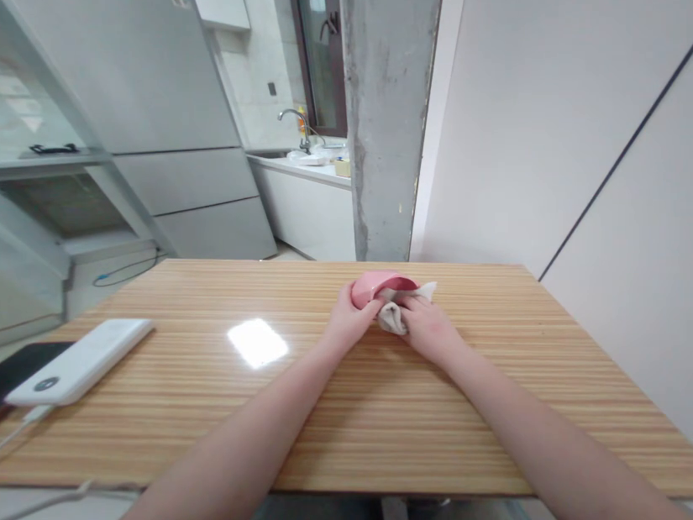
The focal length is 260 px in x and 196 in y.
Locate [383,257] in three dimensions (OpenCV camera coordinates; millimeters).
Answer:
(140, -10, 934)

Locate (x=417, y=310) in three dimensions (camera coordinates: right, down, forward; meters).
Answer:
(0.104, 0.097, 0.367)

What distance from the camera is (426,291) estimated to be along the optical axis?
0.396 meters

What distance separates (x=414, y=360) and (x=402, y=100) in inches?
26.51

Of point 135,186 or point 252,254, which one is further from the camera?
point 252,254

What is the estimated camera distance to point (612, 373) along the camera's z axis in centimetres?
32.1

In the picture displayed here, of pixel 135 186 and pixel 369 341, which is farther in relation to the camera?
pixel 135 186

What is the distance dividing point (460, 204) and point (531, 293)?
0.325 meters

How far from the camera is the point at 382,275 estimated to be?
390 millimetres

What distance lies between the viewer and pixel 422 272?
537 millimetres

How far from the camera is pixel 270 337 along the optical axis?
0.447m

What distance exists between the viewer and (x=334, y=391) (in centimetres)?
34.0

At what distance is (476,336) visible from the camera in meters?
0.390

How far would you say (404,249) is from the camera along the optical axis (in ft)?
2.717

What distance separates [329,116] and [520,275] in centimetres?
197.7

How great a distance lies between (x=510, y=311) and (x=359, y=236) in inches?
25.43

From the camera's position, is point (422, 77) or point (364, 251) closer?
point (422, 77)

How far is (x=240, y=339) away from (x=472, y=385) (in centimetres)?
35.5

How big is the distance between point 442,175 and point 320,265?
42.5cm

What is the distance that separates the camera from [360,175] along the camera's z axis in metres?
0.786

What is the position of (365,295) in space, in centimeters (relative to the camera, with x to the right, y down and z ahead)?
(3.0, 6.8, 37.6)

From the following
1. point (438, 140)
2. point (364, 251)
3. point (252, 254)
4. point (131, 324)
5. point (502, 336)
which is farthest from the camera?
point (252, 254)

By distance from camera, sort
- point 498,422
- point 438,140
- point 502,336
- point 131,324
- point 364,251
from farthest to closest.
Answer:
point 364,251 → point 438,140 → point 131,324 → point 502,336 → point 498,422
